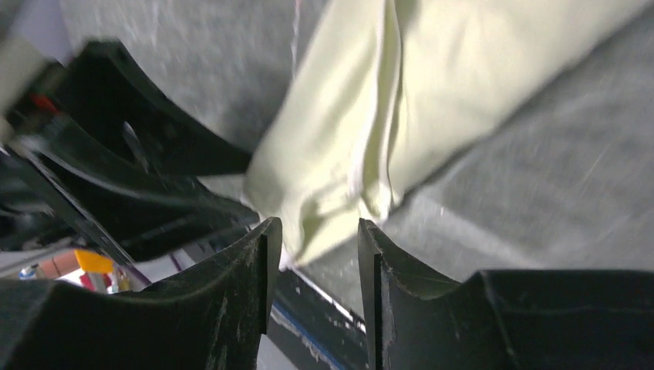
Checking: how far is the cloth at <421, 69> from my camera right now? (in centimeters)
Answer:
13.7 centimeters.
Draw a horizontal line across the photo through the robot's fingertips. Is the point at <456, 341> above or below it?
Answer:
Below.
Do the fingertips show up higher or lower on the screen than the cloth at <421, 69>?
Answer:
Lower.
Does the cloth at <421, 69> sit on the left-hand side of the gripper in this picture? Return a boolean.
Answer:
False
